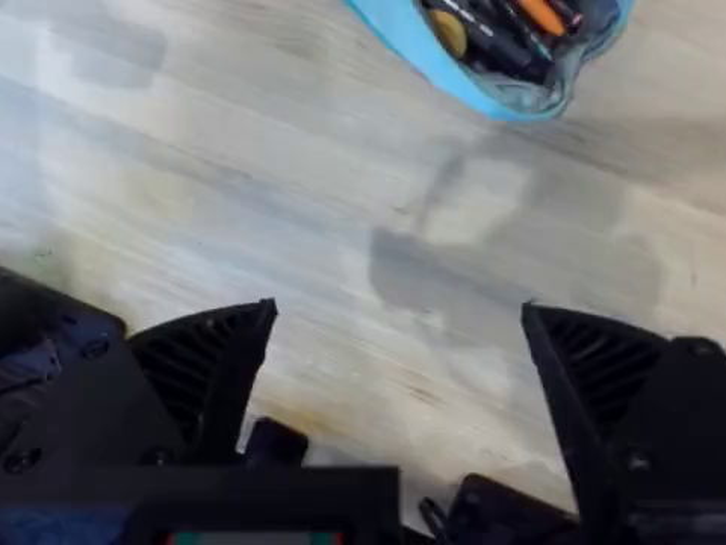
camera to pixel x=518, y=189 distance pls
A rough figure will do. Pixel x=518, y=189 sits about 37 cm away.
Let me check the distance from pixel x=14, y=159 to pixel x=469, y=445. A rough figure will do. Close to 42 cm.
Please give distance of pixel x=410, y=503 from pixel x=518, y=189. A rough figure will do. Approximately 26 cm.
quick q: pixel x=528, y=74 under 66 cm from the cam? True or false? true
